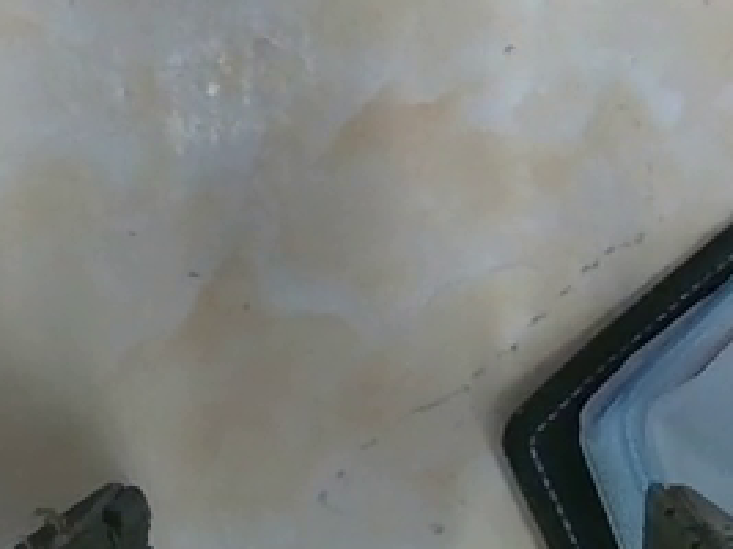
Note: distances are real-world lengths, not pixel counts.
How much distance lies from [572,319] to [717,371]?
0.03 metres

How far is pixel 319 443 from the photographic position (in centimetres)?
16.5

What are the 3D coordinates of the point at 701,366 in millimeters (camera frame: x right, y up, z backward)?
(53, -15, -187)

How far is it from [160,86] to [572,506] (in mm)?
89

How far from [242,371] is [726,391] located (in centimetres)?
8.1

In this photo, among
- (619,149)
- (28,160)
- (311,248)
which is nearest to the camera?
(28,160)

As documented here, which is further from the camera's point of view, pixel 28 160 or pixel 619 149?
pixel 619 149

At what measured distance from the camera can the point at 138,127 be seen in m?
0.15

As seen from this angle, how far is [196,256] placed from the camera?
152 millimetres

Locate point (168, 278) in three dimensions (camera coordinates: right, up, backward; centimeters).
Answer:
(-2.5, -0.1, -15.1)

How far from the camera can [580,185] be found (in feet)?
0.60

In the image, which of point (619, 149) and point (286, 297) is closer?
point (286, 297)

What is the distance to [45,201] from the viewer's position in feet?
0.46

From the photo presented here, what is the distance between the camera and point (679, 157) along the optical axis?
0.19 meters

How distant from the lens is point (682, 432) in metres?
0.18

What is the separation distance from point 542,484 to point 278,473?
4.3cm

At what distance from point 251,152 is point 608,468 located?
2.90 inches

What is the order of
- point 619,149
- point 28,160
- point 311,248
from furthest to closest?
point 619,149 → point 311,248 → point 28,160

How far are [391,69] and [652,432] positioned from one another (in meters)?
0.07

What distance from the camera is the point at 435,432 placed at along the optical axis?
0.574 ft

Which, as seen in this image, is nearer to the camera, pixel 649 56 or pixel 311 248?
pixel 311 248

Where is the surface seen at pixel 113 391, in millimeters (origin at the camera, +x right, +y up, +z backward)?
(-31, -15, -149)

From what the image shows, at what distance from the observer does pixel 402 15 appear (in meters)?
0.16
